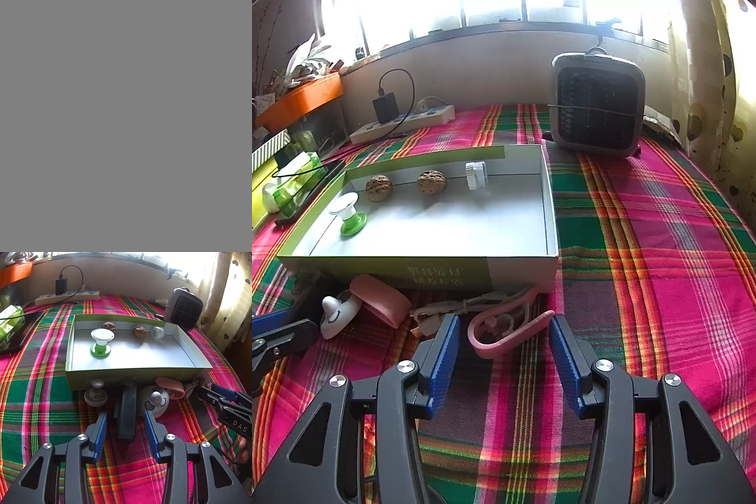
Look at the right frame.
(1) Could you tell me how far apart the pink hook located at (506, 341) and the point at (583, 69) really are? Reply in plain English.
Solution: Straight line: 0.277 meters.
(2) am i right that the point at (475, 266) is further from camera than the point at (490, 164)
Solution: Nope.
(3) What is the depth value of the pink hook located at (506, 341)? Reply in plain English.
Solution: Close to 0.118 meters.
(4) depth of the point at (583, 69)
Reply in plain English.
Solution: Roughly 0.198 meters.
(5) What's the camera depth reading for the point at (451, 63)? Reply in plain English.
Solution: Roughly 0.427 meters from the viewpoint.
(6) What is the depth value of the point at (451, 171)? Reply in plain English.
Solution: It's 0.242 meters away.
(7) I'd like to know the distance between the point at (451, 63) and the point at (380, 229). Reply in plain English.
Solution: Best guess: 0.483 meters.
